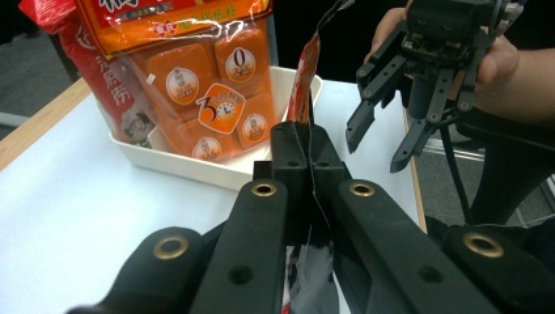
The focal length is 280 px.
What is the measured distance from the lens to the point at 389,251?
5.5 centimetres

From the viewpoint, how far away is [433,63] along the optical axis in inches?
9.10

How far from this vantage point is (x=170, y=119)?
0.952 ft

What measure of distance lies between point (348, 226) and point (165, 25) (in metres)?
0.26

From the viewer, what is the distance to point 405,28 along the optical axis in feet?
0.81

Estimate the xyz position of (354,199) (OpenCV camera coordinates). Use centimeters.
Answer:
(2.0, 1.1, 7.2)

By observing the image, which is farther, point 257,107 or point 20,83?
point 20,83

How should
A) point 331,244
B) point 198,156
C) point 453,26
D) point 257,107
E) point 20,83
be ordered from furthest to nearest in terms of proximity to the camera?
point 20,83, point 257,107, point 198,156, point 453,26, point 331,244

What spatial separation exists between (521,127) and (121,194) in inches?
20.53

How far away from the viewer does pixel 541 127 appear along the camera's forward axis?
1.224 ft

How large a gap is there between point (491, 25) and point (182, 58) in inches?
10.28

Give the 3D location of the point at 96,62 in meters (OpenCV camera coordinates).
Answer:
(-0.164, -0.086, 0.257)

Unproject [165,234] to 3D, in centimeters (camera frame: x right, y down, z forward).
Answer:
(-2.5, 1.8, 6.3)

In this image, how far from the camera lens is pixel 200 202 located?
32.6 cm

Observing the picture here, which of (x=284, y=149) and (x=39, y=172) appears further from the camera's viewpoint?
(x=39, y=172)

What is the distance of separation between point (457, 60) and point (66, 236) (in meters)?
0.40

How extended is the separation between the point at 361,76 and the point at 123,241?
0.930 feet

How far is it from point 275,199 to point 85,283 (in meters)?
0.28

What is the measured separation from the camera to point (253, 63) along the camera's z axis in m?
0.32

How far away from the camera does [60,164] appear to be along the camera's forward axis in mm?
362

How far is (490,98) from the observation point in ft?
1.14

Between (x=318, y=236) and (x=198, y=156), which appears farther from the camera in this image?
(x=198, y=156)

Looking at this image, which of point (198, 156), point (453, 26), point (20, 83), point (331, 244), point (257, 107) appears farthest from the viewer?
point (20, 83)
